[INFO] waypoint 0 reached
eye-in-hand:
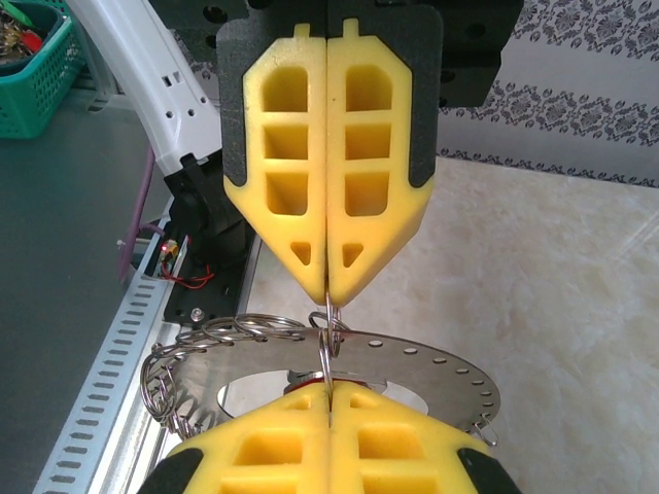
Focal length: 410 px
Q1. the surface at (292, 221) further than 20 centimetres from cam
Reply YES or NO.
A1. NO

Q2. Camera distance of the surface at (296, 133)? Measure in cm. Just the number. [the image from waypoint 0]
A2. 9.7

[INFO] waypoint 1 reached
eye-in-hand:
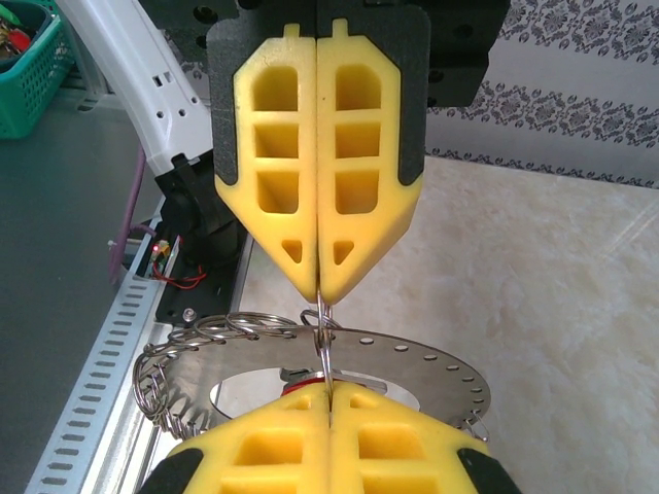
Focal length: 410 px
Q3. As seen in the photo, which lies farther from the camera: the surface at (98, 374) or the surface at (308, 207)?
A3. surface at (98, 374)

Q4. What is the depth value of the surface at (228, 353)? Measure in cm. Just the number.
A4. 13.1

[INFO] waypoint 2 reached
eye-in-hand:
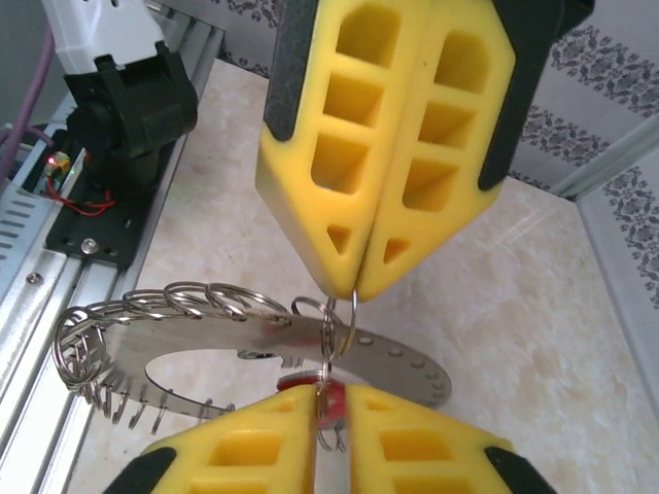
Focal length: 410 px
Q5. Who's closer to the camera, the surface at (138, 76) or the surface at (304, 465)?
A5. surface at (304, 465)

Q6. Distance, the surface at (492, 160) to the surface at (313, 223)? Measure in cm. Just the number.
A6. 3.8

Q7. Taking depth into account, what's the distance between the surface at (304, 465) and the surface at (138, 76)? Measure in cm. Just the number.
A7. 32.0

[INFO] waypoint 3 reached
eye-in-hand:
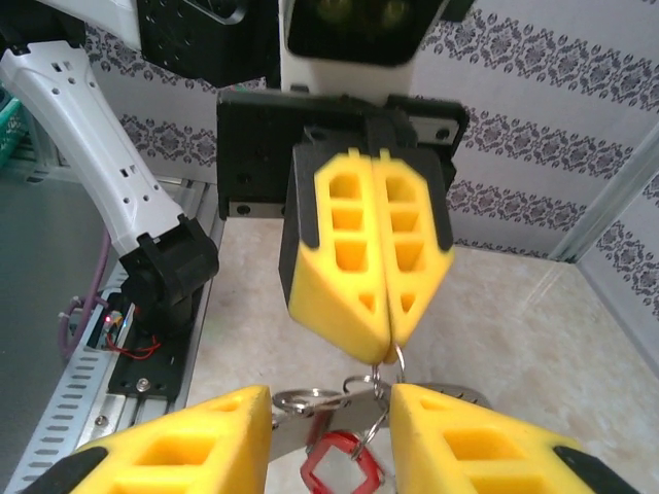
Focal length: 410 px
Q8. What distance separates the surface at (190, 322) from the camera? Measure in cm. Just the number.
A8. 49.4

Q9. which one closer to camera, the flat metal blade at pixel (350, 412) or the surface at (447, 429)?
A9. surface at (447, 429)

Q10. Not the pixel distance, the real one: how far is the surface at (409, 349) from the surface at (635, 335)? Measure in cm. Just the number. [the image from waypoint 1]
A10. 50.7

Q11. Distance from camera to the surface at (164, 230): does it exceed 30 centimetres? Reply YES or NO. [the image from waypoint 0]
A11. YES

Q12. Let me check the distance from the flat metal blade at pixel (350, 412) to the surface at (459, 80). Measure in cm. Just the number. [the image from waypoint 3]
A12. 63.8

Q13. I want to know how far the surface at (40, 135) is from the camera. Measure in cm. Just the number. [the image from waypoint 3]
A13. 63.7

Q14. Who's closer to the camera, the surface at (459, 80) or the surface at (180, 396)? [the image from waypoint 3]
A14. surface at (180, 396)

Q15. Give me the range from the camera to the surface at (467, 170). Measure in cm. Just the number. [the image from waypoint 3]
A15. 75.2

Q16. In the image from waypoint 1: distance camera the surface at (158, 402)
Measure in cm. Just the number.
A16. 15.0

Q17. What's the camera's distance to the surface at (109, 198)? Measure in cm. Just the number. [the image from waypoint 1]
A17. 51.0

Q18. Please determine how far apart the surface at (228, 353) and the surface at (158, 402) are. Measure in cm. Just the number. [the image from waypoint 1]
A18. 4.3

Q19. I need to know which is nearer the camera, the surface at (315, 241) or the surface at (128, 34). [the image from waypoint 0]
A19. surface at (315, 241)

